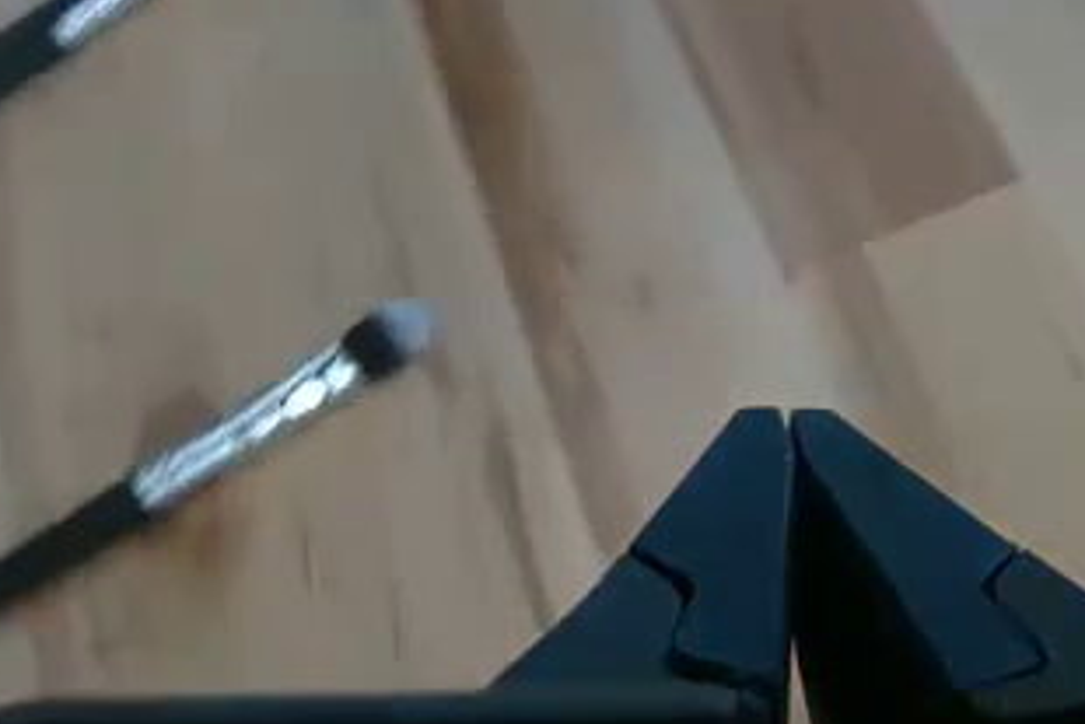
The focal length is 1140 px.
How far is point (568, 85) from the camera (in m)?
0.212
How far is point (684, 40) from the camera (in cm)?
21.2
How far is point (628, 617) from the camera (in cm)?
6.6
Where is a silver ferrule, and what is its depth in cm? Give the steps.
Pixel: (327, 379)
Opposite edges: (141, 498), (350, 364)
Span in pixels = sqrt((350 - 141)^2 + (498 - 364)^2) = 248 px
Physical span ≈ 4.1 cm
Depth = focal length * physical span / span in pixels = 1140 * 4.1 / 248 = 18.8 cm
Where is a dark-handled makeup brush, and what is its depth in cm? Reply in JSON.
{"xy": [386, 341], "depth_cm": 19.4}
